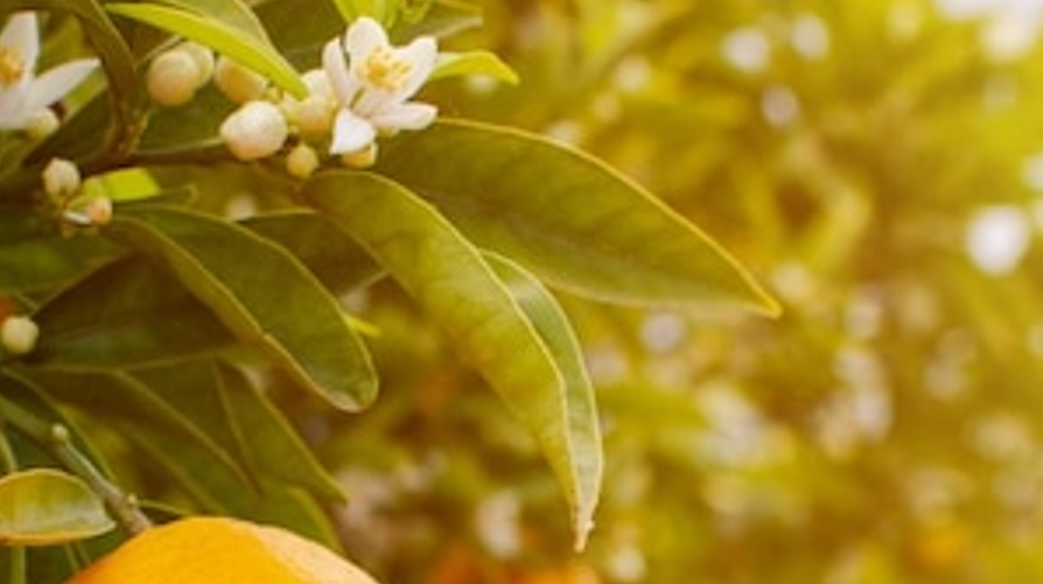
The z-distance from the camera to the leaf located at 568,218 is 21 inches.
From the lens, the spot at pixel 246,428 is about 22 inches away.
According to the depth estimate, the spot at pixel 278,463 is 22 inches from the camera.
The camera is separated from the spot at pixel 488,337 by 19 inches.
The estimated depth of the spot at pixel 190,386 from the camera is 22 inches.
